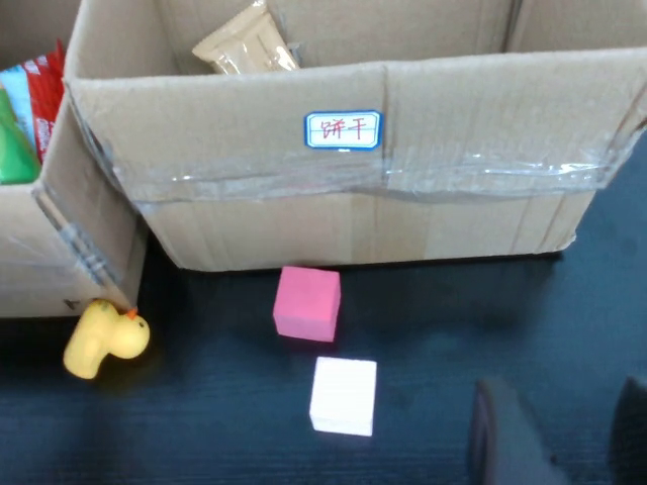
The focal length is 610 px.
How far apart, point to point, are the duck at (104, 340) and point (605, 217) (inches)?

14.5 in

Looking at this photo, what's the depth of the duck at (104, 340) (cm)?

40.6 cm

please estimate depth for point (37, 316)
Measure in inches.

17.2 in

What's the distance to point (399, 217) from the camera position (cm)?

39.2 cm

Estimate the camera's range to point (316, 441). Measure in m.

0.383 m

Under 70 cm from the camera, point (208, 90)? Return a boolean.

true

